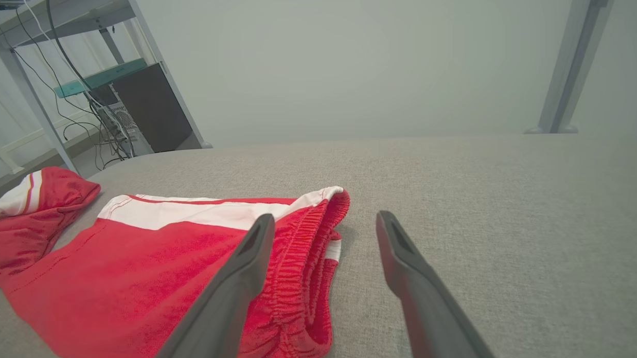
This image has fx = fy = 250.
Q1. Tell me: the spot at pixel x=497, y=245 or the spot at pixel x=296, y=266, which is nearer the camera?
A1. Going with the spot at pixel x=296, y=266.

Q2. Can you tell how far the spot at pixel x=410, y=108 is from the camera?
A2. Close to 62.3 centimeters.

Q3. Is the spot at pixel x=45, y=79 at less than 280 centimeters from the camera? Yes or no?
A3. yes

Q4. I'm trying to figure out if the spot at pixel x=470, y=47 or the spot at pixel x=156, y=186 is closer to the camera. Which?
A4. Pretty sure it's the spot at pixel x=156, y=186.

